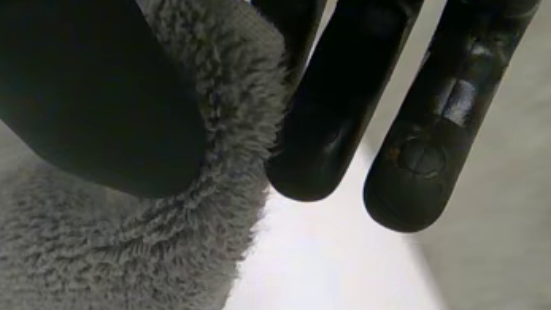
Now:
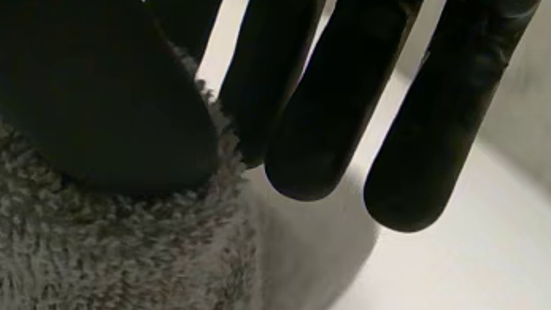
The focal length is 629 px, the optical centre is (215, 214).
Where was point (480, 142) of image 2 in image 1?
hidden
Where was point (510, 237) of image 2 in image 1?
[326, 286]
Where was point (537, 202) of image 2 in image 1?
[396, 256]
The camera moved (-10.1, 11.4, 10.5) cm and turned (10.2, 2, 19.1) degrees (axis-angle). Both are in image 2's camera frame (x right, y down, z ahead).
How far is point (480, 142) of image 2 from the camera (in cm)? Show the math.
Match in image 1: hidden, so can't triangulate
Depth ≈ 64.9 cm
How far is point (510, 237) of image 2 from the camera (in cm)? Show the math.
Match in image 1: (326, 286)
Lens distortion: small
With the camera's turn undone = (326, 286) rotated by (-10.2, -2, -19.1) degrees = (344, 362)
Shift in x = 344 - 510 = -166 px
Pixels from centre = 344 - 215 = 129 px
Depth = (focal length × move right - pixels from centre × move ahead) / shift = (629 × (-10.1) - 129 × 10.5) / (-166) = (-6352.9 - 1354.5) / (-166) = -7707.4 / (-166) = 46.4 cm
